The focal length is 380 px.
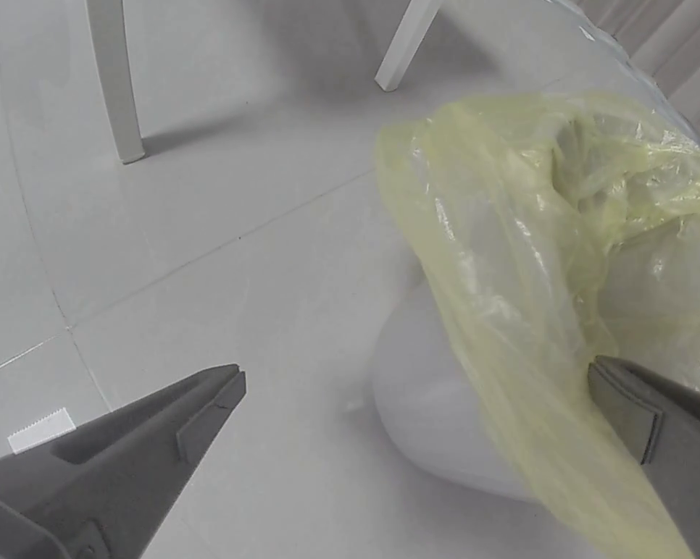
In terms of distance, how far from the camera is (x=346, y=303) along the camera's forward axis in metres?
0.348

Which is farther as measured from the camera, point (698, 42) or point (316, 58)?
point (698, 42)

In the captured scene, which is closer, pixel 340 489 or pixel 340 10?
pixel 340 489

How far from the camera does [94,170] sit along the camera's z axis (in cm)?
31.5

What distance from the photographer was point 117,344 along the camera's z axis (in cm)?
28.1

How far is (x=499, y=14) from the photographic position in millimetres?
711

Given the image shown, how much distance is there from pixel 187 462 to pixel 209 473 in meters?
0.222

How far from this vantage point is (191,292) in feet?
1.023

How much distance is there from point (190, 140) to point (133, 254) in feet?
0.429

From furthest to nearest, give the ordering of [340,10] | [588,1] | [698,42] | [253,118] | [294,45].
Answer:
[588,1], [698,42], [340,10], [294,45], [253,118]

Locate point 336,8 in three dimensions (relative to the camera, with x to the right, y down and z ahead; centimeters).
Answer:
(-3.5, -43.8, 51.3)

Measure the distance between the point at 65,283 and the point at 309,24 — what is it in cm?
46.4

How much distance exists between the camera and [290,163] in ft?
1.255

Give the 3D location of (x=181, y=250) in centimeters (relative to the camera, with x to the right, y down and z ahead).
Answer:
(-14.7, -2.1, 32.0)

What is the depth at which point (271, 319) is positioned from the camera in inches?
12.76

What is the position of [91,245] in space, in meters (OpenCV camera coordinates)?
(-0.224, -0.019, 0.297)

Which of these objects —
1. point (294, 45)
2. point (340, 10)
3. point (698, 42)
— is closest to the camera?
point (294, 45)

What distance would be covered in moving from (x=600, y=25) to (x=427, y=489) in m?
1.400

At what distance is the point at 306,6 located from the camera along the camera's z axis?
493 millimetres

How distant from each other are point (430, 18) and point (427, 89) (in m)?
0.139

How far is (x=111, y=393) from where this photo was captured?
26.6 cm

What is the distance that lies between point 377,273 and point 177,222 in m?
0.191

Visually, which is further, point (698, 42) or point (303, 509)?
point (698, 42)
